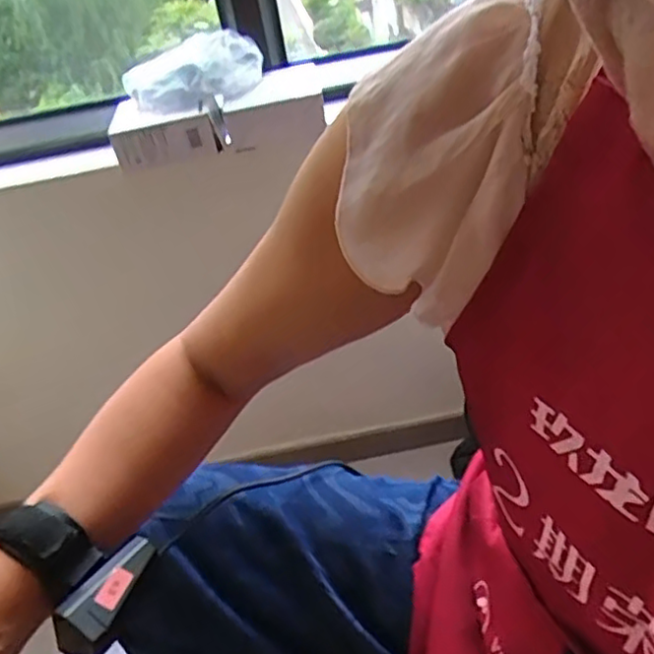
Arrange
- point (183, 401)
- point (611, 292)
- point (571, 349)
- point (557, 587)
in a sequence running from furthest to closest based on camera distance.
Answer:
point (183, 401), point (557, 587), point (571, 349), point (611, 292)

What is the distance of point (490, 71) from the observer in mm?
244

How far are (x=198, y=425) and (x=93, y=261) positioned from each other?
68.9 centimetres

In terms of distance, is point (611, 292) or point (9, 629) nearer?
point (611, 292)

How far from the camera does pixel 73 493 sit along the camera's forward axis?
0.402m

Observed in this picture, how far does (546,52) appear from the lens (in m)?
0.236

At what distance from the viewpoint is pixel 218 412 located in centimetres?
46.8

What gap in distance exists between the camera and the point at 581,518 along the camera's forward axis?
287 mm

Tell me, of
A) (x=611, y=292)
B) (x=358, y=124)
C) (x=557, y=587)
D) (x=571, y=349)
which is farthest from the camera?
(x=557, y=587)

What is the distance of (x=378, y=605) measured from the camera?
0.540m

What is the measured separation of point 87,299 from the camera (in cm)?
115.2

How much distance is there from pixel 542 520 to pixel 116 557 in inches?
9.68

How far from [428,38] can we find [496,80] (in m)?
0.043

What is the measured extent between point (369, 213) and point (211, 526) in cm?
34.6

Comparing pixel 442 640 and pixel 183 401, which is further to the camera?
pixel 442 640

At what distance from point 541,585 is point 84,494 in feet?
0.892

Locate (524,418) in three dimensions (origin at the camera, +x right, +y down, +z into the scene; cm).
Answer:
(8.8, 4.1, 29.4)

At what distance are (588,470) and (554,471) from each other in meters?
0.025

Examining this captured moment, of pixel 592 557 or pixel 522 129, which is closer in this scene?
pixel 522 129

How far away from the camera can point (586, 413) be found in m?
0.257

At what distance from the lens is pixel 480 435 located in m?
0.354

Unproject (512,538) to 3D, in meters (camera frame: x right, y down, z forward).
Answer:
(0.103, 0.117, 0.366)

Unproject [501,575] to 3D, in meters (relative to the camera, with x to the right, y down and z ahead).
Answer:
(0.122, 0.173, 0.459)
